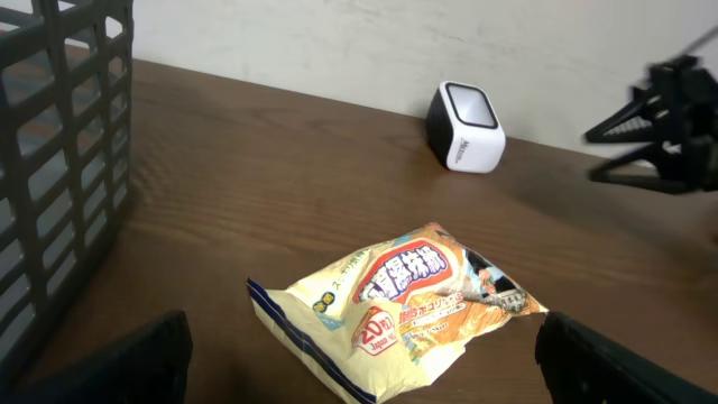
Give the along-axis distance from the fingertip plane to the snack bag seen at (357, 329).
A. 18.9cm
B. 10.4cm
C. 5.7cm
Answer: B
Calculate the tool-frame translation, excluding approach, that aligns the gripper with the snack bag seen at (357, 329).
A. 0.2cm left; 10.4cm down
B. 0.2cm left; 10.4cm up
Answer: A
